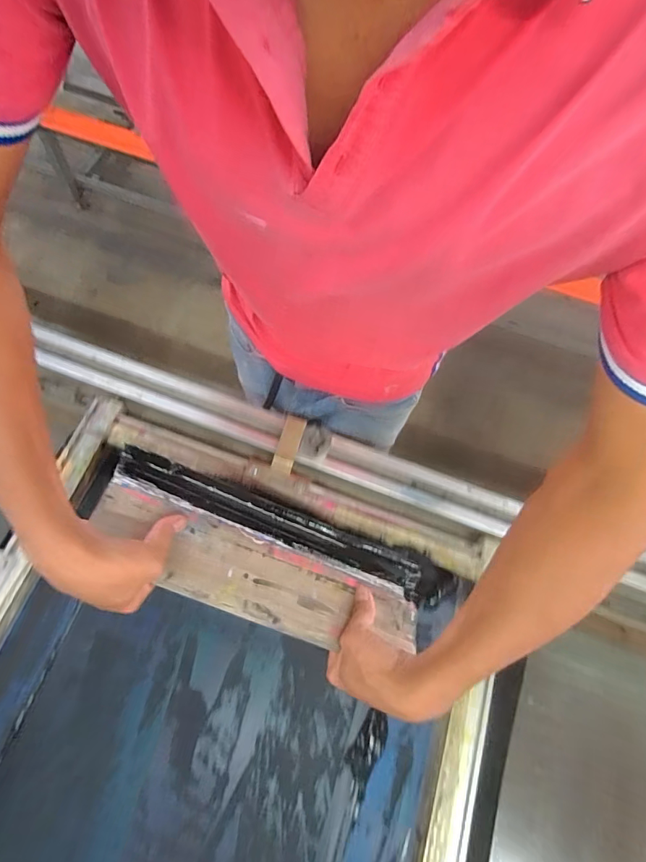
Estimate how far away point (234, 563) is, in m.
0.442
